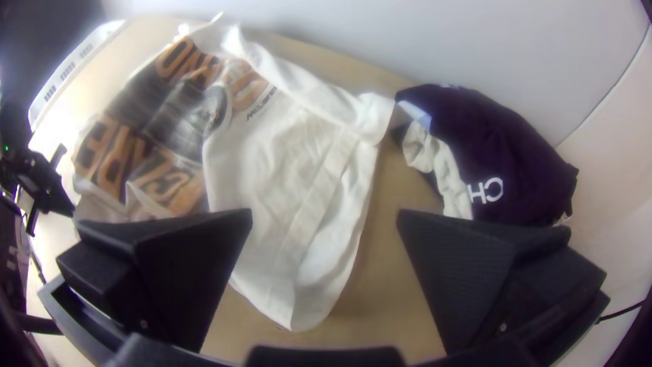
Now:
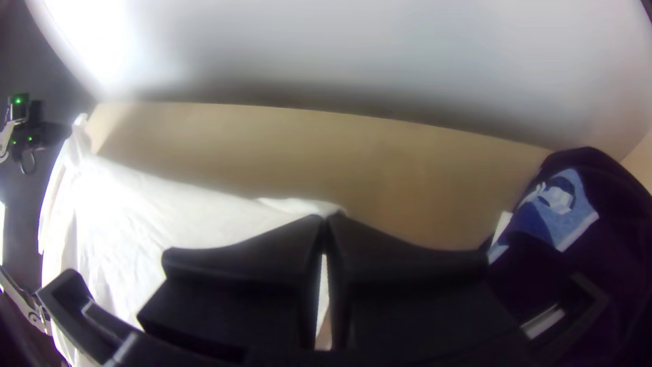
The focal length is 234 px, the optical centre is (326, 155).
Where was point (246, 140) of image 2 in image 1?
[311, 58]
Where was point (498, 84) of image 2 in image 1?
[443, 76]
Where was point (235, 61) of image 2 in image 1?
[294, 21]
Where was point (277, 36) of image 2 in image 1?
[331, 16]
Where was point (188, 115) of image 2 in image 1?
[266, 38]
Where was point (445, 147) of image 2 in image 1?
[407, 86]
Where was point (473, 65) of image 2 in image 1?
[430, 62]
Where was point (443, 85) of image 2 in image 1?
[411, 70]
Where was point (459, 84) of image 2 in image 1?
[420, 71]
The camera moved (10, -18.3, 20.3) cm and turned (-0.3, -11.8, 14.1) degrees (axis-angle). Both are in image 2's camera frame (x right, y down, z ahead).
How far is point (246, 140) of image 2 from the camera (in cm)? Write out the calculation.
In image 1: (311, 58)
Lens distortion: too large to triangulate
Depth by eye ≈ 24.6 cm
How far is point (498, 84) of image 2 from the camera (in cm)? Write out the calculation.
In image 1: (443, 76)
Lens distortion: too large to triangulate
Depth by eye ≈ 24.2 cm
